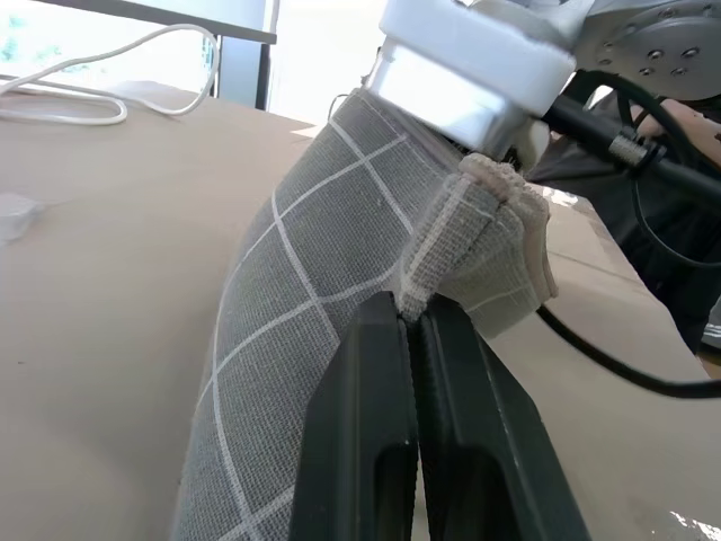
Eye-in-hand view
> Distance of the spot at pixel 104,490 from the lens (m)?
0.115
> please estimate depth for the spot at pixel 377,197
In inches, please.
5.0
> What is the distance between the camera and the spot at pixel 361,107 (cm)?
14.3
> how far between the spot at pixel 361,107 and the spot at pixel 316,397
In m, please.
0.106
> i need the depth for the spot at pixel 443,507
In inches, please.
2.5
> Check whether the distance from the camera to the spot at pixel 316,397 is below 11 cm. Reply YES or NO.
YES.
